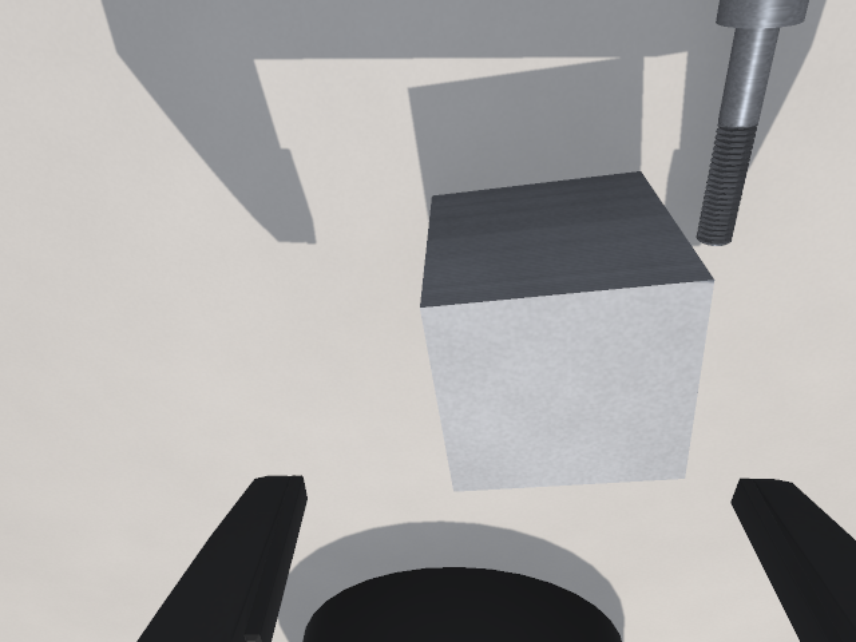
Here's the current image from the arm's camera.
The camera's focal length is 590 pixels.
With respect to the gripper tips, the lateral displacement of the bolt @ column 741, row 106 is 1.3 inches right.
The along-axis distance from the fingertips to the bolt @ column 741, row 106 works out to 1.3 inches.
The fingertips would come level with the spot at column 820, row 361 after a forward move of 1.7 inches.
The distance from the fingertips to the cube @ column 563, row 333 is 1.0 inches.
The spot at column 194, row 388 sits 3.4 inches from the gripper's fingertips.
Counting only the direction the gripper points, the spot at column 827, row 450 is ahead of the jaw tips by 1.7 inches.
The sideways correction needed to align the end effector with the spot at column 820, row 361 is 2.7 inches right.
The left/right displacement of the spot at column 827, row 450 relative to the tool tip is 3.2 inches right.
